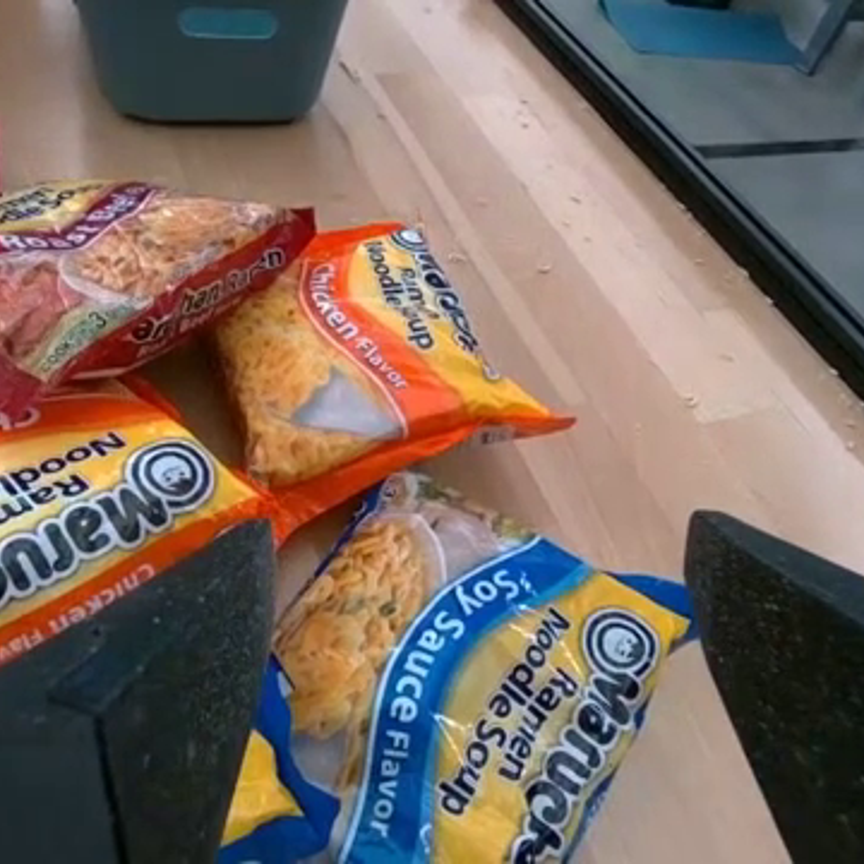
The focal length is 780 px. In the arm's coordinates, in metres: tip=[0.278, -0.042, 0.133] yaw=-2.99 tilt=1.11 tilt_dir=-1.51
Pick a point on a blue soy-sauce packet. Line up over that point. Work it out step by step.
Blue soy-sauce packet: at (476, 685)
Where the gripper would land: (375, 801)
Offset right in the picture: about 0.025 m
Offset up in the picture: about 0.029 m
Picture right, in the arm's axes = (cos(yaw), sin(yaw)) = (cos(-2.99), sin(-2.99)) = (-0.989, -0.151)
Picture up, in the arm's axes = (-sin(yaw), cos(yaw)) = (0.151, -0.989)
Move = offset right * picture right + offset up * picture up = 0.025 * (-0.989, -0.151) + 0.029 * (0.151, -0.989) = (-0.020, -0.032) m
Goal = tip + move = (0.278, -0.042) + (-0.020, -0.032) = (0.258, -0.074) m
Length of the move = sqrt((-0.020)^2 + (-0.032)^2) = 0.038 m
Lined up to begin with (within 0.02 m)? 0.038 >= 0.02, so no
